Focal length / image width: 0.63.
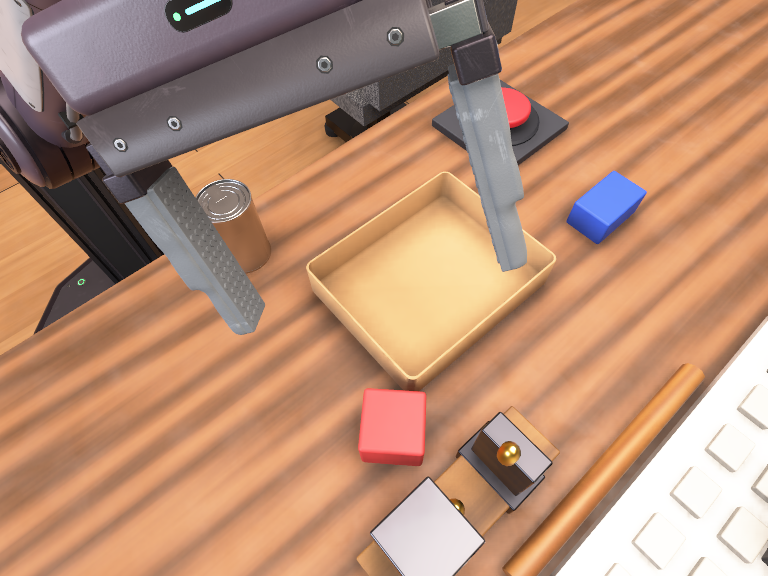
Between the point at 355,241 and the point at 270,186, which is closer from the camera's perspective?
the point at 355,241

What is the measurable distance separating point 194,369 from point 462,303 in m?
0.307

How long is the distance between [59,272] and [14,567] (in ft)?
4.412

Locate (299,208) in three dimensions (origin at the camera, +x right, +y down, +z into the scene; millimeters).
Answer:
(-112, -105, 648)

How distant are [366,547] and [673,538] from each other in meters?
0.259

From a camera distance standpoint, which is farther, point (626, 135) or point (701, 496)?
point (626, 135)

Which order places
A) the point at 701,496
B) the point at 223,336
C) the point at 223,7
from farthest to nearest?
the point at 223,336 > the point at 701,496 > the point at 223,7

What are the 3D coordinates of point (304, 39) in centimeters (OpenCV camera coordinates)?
(-2.1, -6.7, 13.1)

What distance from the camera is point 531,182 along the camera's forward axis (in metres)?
0.662

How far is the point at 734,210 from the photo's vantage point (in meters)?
0.629

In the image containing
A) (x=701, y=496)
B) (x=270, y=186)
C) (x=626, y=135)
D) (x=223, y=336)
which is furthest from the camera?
(x=270, y=186)

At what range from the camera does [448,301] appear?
56.7 cm

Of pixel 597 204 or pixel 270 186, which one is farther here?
pixel 270 186

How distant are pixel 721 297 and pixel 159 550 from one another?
647 millimetres

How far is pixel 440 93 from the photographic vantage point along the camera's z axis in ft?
2.498

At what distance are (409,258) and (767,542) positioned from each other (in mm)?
430

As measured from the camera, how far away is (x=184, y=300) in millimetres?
579

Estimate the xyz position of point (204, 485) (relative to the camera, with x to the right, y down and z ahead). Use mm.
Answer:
(-173, 191, 472)

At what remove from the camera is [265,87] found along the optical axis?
14.0 cm

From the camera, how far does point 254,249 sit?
57.0 cm

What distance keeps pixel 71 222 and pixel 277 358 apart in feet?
2.277

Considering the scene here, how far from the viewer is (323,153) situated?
1.795m

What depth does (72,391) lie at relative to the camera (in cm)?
52.4
